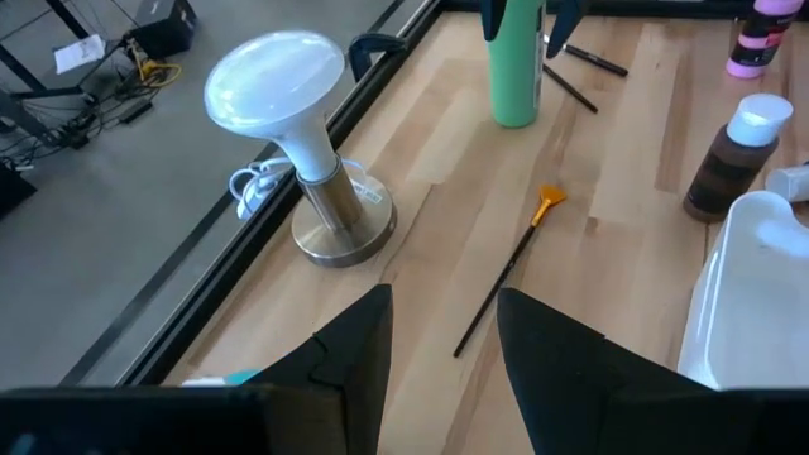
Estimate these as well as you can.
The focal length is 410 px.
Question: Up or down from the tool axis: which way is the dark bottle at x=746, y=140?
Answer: up

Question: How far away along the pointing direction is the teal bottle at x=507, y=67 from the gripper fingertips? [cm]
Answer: 30.7 cm

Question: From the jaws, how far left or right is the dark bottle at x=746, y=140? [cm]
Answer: 20.7 cm right

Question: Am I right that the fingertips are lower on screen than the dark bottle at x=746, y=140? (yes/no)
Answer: yes

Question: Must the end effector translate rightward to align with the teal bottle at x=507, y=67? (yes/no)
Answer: yes

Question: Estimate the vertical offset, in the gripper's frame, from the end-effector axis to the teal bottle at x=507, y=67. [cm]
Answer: 6.9 cm up

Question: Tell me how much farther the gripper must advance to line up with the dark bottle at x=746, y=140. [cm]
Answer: 16.9 cm

